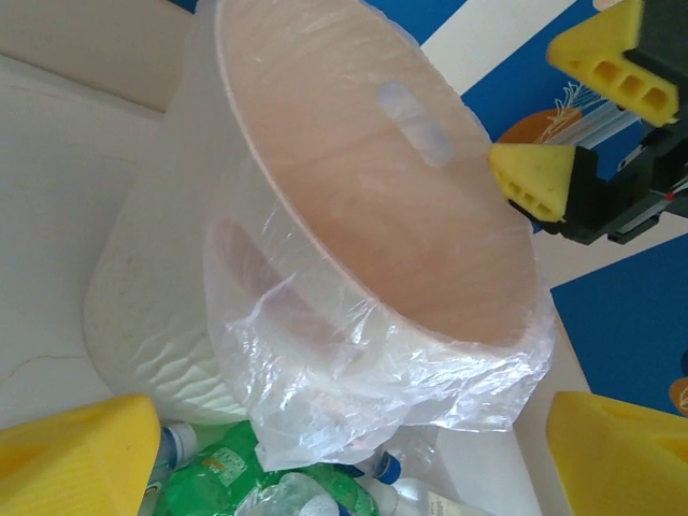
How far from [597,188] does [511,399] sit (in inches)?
5.73

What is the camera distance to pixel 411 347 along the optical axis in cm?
17.0

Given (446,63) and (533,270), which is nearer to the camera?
(533,270)

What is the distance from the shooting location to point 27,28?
1.409 feet

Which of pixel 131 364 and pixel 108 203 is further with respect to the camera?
pixel 108 203

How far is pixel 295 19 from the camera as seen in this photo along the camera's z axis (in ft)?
0.943

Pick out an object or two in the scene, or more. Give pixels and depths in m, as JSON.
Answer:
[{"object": "translucent bag liner", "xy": [355, 399], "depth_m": 0.199}]

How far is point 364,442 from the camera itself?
22.2 cm

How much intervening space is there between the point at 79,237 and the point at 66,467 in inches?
15.32

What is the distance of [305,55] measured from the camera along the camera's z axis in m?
0.322

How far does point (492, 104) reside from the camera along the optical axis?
67.5cm

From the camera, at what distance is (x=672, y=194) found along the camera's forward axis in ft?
0.722

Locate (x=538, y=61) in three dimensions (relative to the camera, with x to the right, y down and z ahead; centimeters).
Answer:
(28.3, -28.6, 61.3)

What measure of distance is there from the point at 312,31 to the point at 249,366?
243 millimetres

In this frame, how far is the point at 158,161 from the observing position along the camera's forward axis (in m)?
0.218

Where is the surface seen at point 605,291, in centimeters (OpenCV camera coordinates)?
(44.7, 5.9, 71.7)

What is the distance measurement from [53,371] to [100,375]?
34mm

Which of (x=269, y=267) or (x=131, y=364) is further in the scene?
(x=131, y=364)
